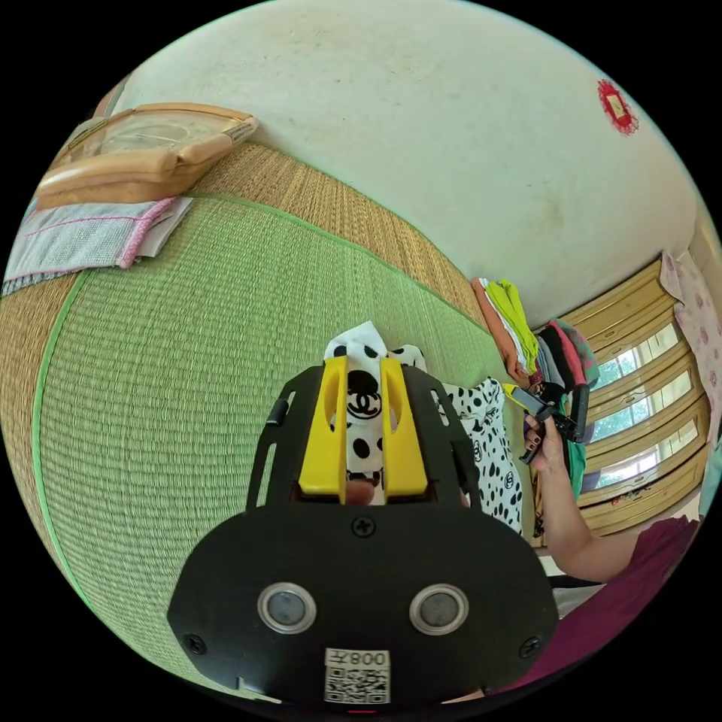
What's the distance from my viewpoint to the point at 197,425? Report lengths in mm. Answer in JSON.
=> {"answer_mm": 106}
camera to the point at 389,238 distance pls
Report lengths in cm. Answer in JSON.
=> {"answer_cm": 38.1}
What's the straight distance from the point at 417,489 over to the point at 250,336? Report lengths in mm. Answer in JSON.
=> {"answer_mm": 154}
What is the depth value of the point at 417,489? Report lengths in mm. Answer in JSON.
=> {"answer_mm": 61}
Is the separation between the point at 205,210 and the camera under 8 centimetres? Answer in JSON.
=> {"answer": false}
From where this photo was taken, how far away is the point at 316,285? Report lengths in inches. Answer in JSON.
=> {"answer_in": 8.4}
